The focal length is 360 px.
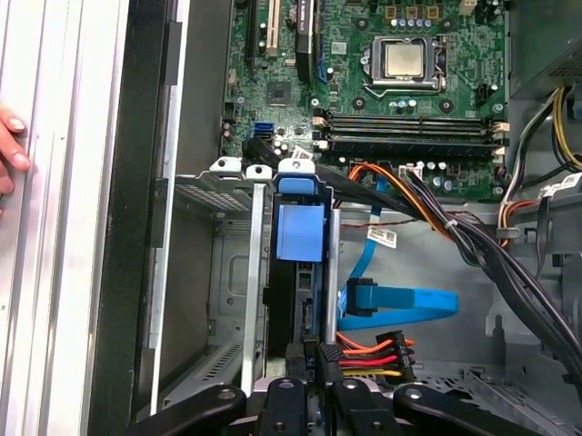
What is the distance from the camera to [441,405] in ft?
0.328

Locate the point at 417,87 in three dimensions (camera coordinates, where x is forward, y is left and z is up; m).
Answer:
(0.313, -0.112, 0.119)

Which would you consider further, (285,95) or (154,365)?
(285,95)

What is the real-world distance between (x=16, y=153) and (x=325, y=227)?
0.333m

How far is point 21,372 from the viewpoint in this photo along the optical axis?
0.335 m

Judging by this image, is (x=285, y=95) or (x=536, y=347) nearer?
(x=536, y=347)

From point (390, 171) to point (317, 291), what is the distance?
0.132m

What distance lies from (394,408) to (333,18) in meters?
0.329

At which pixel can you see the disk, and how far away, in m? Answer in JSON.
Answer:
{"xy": [299, 238], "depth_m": 0.170}

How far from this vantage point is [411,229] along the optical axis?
323 mm

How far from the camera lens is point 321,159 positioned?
0.312m

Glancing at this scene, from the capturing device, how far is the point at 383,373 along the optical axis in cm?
16.7

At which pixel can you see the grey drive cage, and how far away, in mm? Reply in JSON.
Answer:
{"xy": [232, 194], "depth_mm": 231}

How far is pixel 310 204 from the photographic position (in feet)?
0.582

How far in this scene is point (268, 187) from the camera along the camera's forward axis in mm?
179

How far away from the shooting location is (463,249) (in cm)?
24.4

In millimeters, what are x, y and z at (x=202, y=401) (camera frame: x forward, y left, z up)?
(100, 24, -50)

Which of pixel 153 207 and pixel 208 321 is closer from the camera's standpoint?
pixel 153 207

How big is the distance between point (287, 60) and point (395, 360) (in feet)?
0.869
